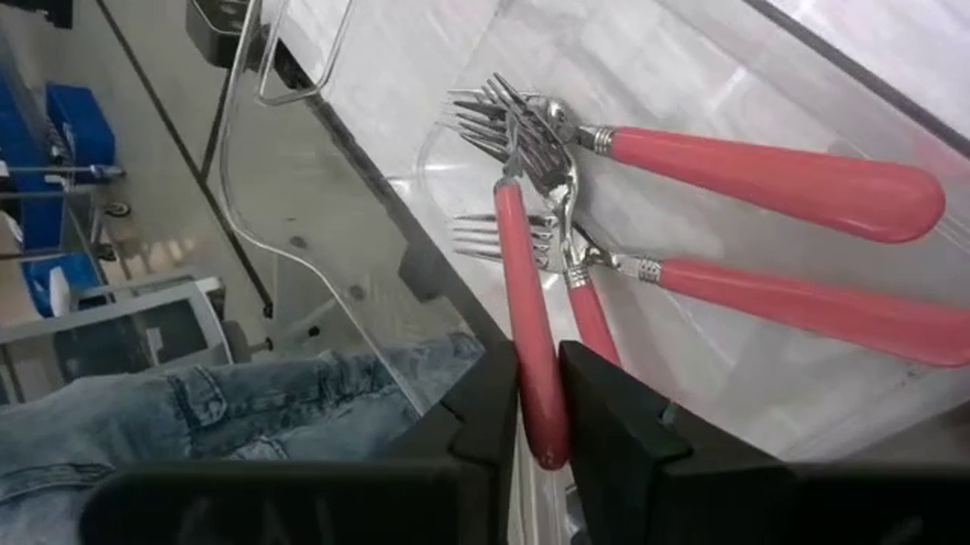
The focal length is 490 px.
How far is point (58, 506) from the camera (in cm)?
51.1
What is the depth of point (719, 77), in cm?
18.5
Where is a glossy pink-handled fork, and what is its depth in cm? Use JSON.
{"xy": [540, 383], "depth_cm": 9.4}
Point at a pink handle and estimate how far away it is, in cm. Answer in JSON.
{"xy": [876, 199], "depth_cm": 13.4}
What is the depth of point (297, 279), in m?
1.927
